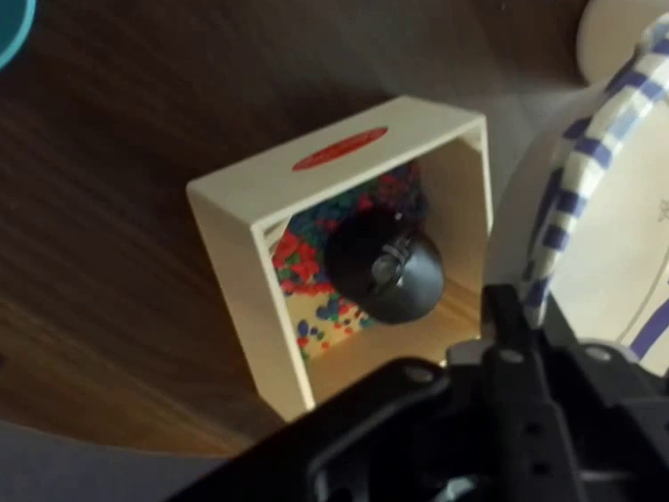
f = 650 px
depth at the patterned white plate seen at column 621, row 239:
0.212 meters
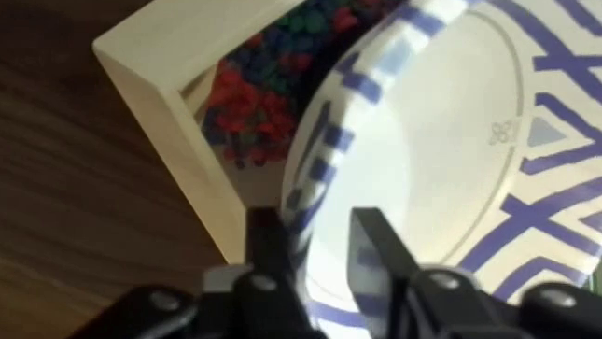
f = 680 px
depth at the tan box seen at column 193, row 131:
0.185 meters
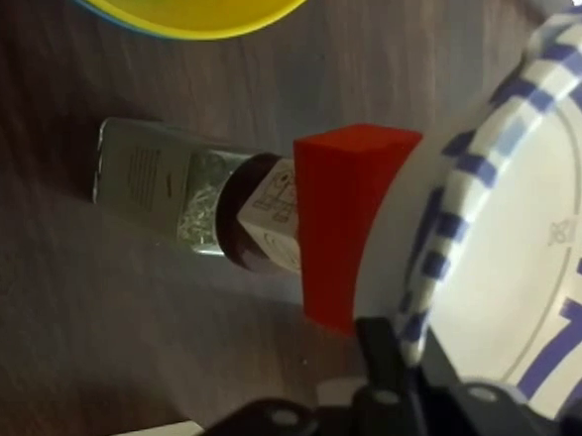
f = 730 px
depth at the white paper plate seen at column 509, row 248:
0.219 meters
